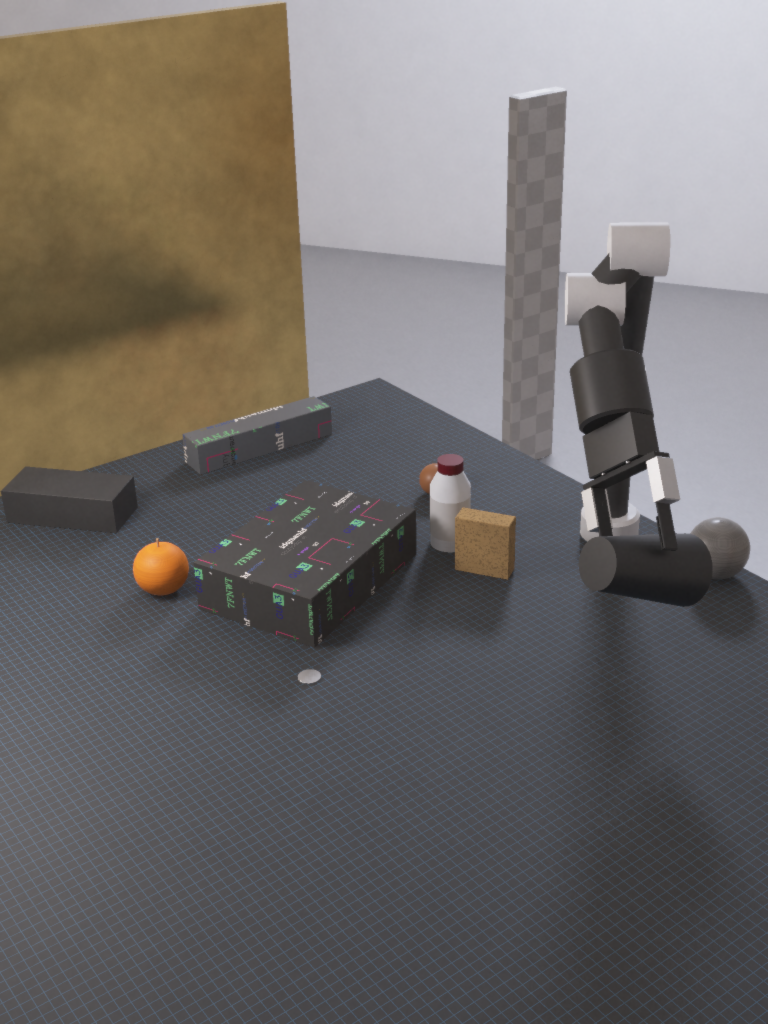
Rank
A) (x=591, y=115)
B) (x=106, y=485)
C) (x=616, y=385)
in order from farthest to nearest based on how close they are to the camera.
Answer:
(x=591, y=115)
(x=106, y=485)
(x=616, y=385)

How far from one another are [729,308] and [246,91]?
9.320 ft

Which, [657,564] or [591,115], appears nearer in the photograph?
[657,564]

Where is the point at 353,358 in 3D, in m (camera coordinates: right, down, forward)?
(-0.096, -0.484, 4.100)

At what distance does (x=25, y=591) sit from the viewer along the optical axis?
1.475 meters

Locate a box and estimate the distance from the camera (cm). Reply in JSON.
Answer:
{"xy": [256, 434], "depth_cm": 174.0}

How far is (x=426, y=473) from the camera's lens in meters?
1.630

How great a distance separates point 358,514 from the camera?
148.5 cm

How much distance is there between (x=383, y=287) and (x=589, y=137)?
88.3 cm

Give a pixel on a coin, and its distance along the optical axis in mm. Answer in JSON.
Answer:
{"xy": [309, 676], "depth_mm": 1317}

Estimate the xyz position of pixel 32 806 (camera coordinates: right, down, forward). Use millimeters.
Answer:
(-314, 263, 1161)

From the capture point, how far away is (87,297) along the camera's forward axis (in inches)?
74.42

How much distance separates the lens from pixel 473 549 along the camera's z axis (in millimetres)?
1468

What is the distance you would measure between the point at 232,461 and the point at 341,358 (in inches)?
94.68

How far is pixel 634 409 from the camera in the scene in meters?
1.236

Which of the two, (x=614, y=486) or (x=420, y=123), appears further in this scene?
(x=420, y=123)

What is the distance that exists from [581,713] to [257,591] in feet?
1.185

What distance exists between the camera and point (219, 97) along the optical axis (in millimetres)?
1893

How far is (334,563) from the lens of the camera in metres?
1.393
